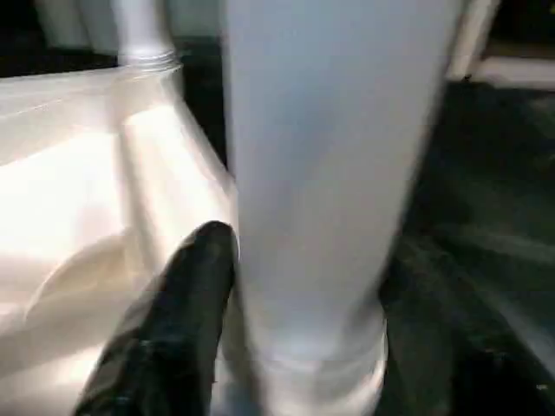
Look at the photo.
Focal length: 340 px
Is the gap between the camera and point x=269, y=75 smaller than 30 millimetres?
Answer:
no
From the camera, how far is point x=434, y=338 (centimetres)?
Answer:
6.0 centimetres
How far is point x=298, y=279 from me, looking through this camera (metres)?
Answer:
0.065 metres
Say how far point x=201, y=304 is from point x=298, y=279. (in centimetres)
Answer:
1.8 centimetres
